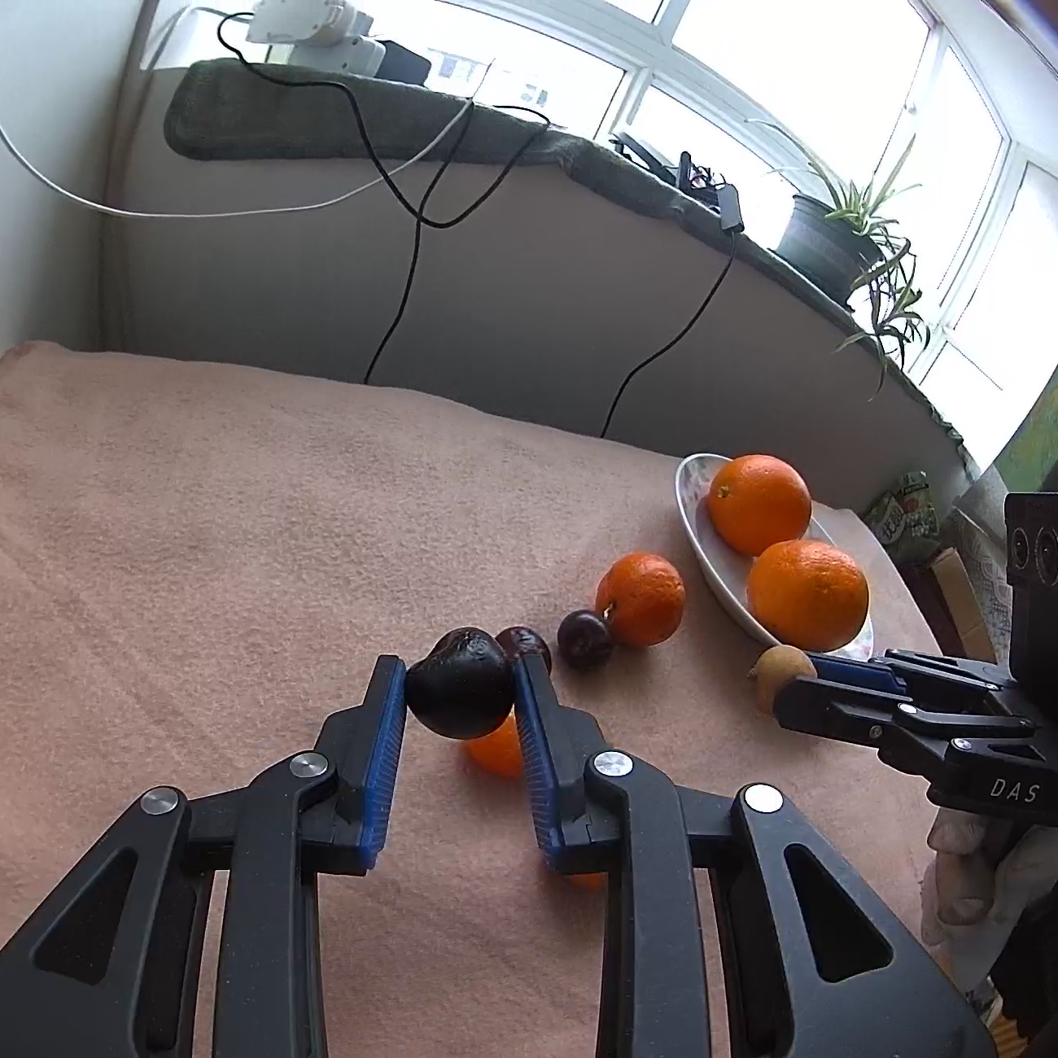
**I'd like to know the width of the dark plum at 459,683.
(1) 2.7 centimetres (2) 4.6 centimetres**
(1)

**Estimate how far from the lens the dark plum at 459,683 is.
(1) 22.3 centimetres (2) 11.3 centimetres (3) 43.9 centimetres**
(2)

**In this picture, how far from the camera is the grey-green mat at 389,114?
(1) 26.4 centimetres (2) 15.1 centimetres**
(1)

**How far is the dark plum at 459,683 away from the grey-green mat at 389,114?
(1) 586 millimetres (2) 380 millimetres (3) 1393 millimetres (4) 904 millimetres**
(2)

